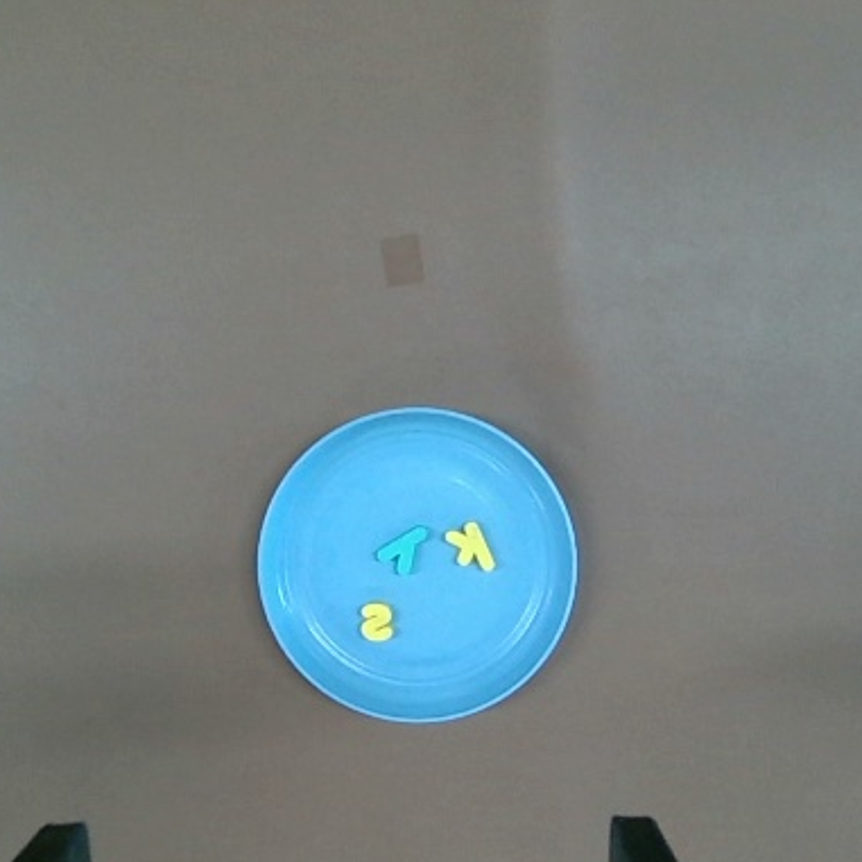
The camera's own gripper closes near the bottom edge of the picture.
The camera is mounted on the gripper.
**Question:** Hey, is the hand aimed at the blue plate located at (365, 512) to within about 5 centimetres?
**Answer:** yes

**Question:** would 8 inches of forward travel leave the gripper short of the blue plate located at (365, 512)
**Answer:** yes

